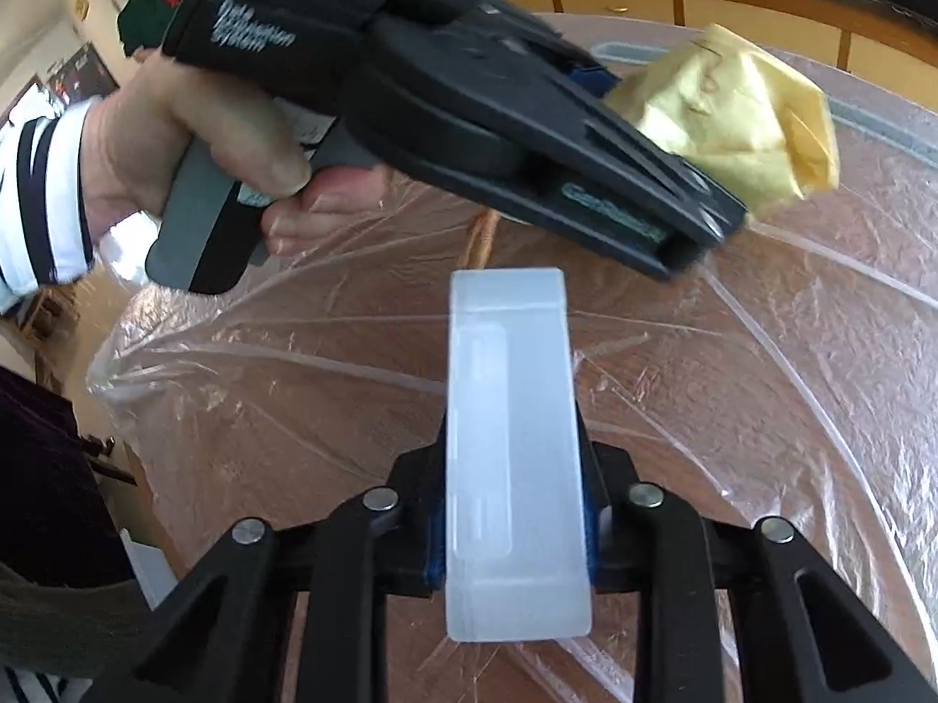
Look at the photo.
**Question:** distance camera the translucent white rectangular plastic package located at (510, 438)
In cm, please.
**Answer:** 8.4 cm from the camera.

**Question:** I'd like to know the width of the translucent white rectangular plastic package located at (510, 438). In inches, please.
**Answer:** 1.1 in, roughly.

